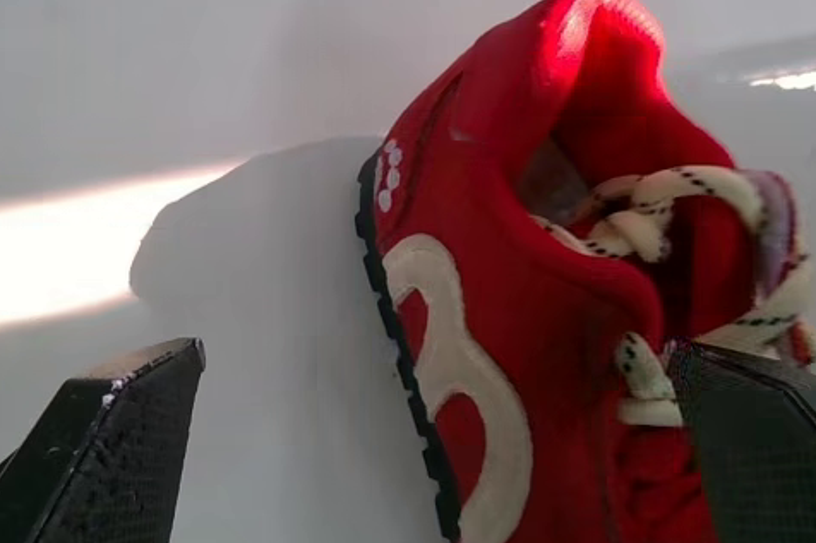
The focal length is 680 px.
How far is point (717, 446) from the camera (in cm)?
8.7
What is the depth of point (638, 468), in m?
0.110
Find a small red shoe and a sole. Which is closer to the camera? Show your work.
Small red shoe: at (534, 458), depth ≈ 11.4 cm
Sole: at (434, 454), depth ≈ 13.8 cm
Compare the depths: 11.4 < 13.8
Answer: small red shoe
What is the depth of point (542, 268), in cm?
10.7
